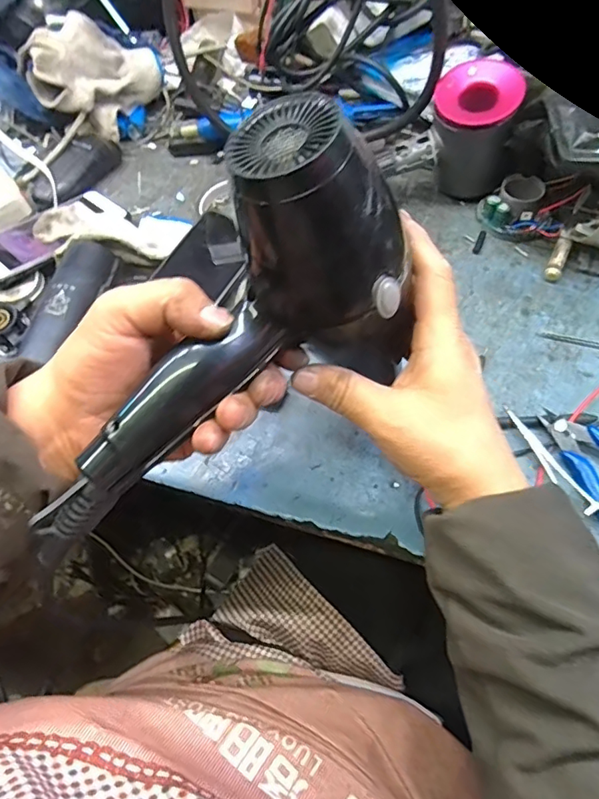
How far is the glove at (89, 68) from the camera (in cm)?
59.1
